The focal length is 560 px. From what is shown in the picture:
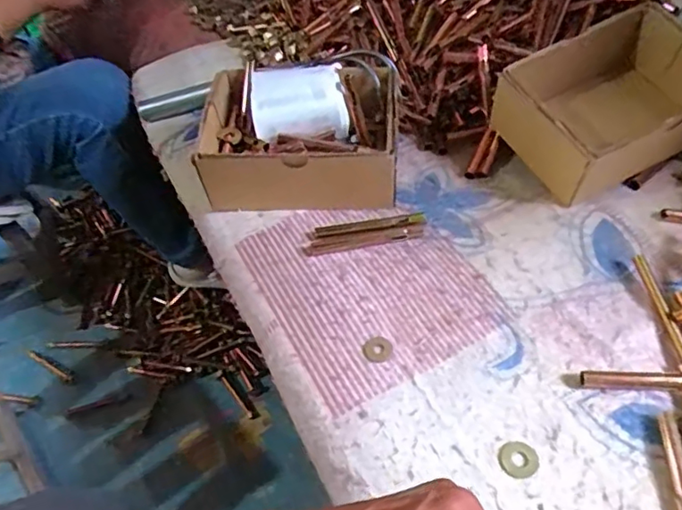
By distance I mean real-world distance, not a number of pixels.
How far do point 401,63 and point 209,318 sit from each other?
602 millimetres

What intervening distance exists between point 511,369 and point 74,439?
0.811 metres

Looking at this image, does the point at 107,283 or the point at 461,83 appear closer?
the point at 461,83

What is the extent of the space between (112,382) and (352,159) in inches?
28.82

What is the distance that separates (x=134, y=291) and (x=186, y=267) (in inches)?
6.85

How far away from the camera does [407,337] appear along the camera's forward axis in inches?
17.68

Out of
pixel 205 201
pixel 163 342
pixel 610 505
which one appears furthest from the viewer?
pixel 163 342

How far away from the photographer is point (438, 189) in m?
0.562

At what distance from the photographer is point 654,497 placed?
0.359 meters

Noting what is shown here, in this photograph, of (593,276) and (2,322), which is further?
(2,322)

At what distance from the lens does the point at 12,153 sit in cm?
74.1

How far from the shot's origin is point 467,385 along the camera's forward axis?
1.379ft

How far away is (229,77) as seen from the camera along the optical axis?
0.565 metres

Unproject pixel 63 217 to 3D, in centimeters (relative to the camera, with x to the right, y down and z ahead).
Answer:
(-63.2, -8.6, 127.1)

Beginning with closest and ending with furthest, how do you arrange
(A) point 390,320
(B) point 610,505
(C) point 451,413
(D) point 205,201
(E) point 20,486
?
(B) point 610,505, (C) point 451,413, (A) point 390,320, (D) point 205,201, (E) point 20,486

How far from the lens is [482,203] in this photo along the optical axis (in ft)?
1.778

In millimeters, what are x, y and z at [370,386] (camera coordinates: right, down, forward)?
(22, 99, 419)

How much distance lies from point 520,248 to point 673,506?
223mm

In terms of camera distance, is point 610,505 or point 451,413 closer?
point 610,505

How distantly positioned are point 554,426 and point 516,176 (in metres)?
0.267

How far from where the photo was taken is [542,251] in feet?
1.606

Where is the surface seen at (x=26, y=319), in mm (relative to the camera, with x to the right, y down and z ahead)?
(-618, 127, 1095)

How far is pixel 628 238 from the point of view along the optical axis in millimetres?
500
